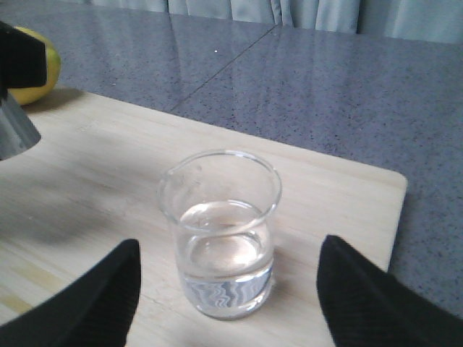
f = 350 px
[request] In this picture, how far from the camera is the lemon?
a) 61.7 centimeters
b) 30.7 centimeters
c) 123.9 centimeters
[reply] b) 30.7 centimeters
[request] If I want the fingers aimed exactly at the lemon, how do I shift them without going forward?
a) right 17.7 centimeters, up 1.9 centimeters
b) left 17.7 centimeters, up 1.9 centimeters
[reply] b) left 17.7 centimeters, up 1.9 centimeters
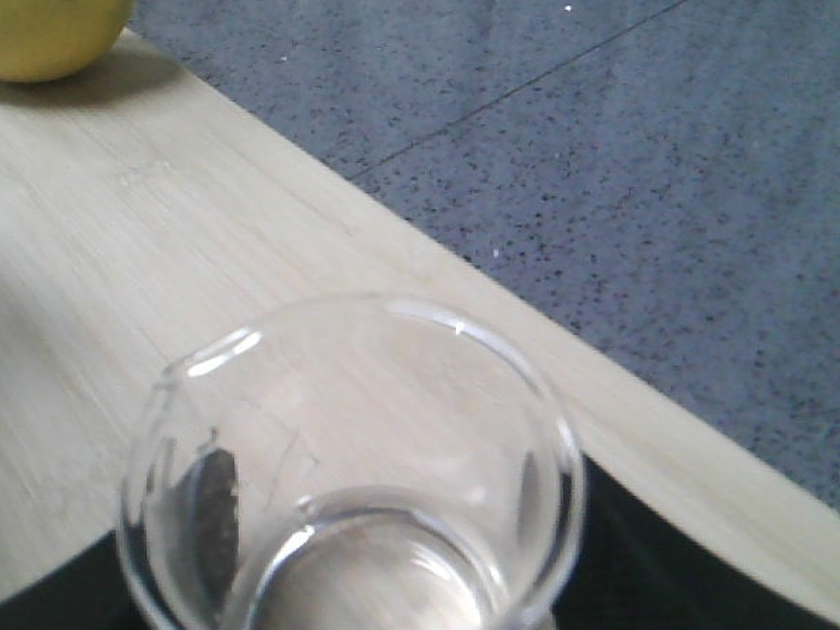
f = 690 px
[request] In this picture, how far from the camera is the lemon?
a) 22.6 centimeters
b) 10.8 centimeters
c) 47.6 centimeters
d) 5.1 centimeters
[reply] a) 22.6 centimeters
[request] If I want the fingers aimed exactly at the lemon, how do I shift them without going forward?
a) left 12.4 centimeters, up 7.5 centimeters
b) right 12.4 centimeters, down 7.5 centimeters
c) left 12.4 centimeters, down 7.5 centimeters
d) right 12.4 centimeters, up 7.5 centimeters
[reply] a) left 12.4 centimeters, up 7.5 centimeters
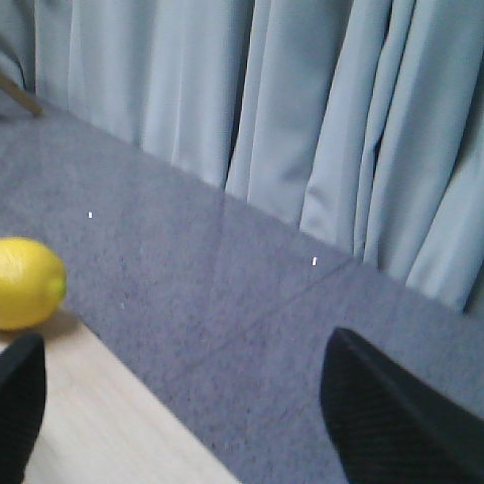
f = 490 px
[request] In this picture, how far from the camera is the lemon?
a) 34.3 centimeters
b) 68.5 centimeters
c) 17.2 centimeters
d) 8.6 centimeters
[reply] a) 34.3 centimeters
